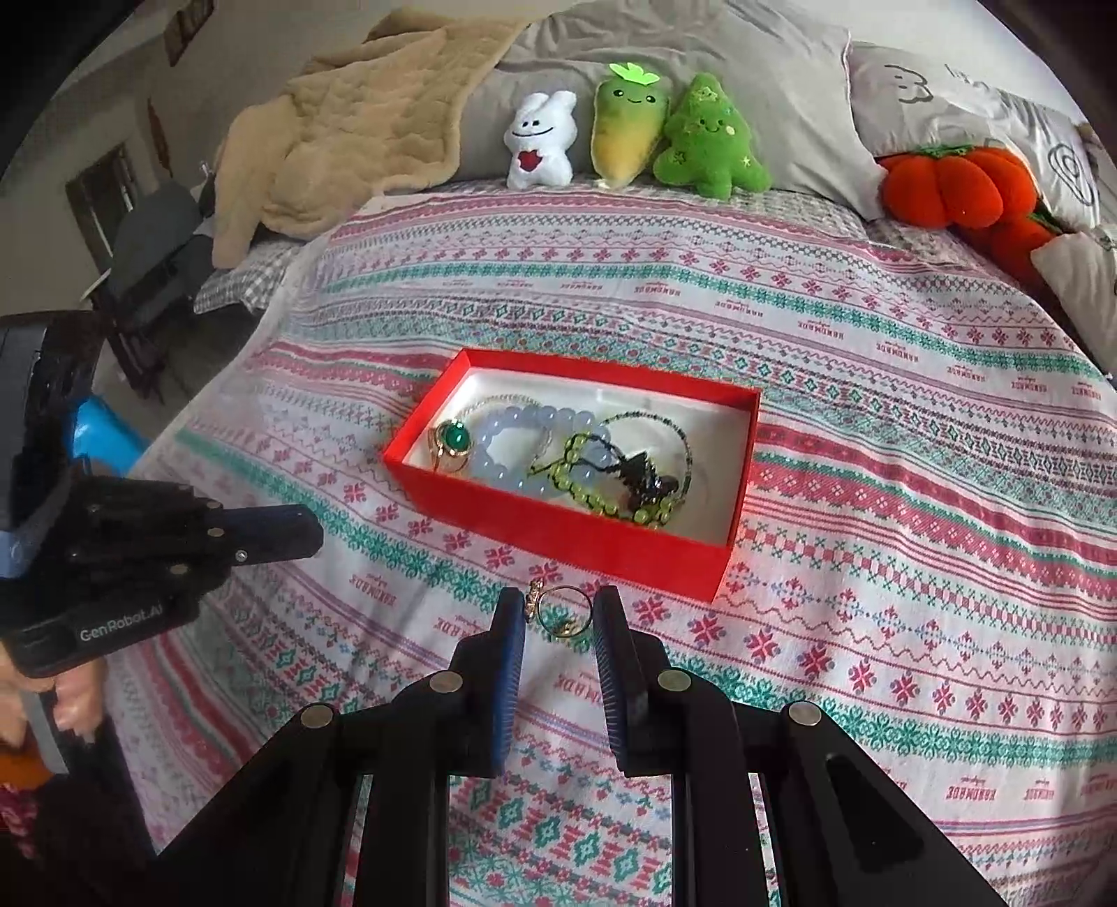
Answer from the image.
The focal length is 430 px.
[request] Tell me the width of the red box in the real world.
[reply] 108 mm.
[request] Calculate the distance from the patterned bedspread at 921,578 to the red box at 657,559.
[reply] 156 mm.
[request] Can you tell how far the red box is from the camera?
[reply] 179 mm.
